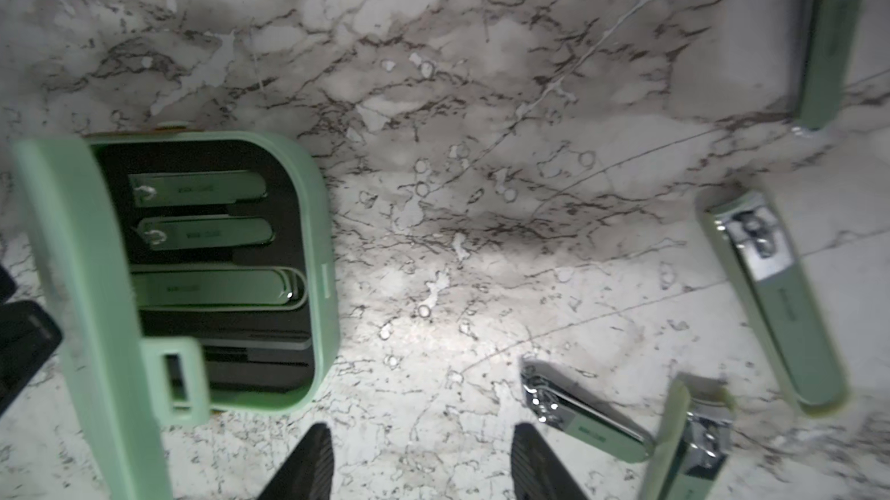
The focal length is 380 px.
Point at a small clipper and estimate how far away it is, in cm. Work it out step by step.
Location: (557, 407)
Edge pixels: (523, 387), (648, 457)
Size in the image = √((648 - 523)² + (457 - 387)²) = 143 px
True size ≈ 5.7 cm
Distance from the camera = focal length · true size / size in the image = 380 · 5.7 / 143 = 15.1 cm
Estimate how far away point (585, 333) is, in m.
0.151
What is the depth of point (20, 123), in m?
0.170
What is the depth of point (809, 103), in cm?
12.0
